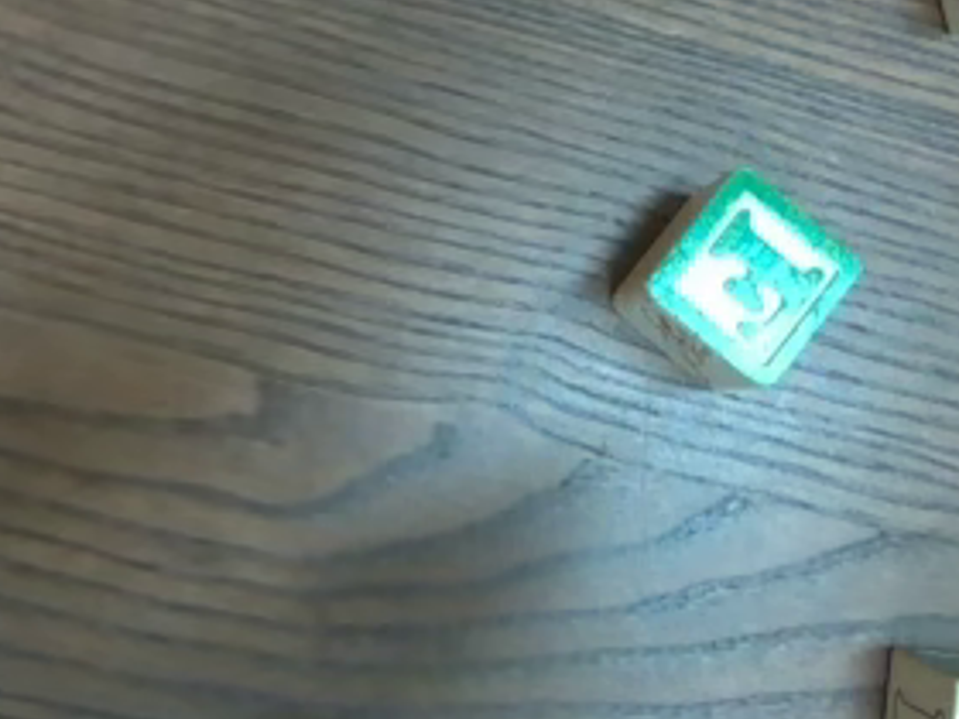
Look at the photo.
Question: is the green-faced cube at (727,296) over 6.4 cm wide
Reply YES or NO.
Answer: NO.

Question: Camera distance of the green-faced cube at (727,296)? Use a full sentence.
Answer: In this image, the depth of the green-faced cube at (727,296) is roughly 8 in.

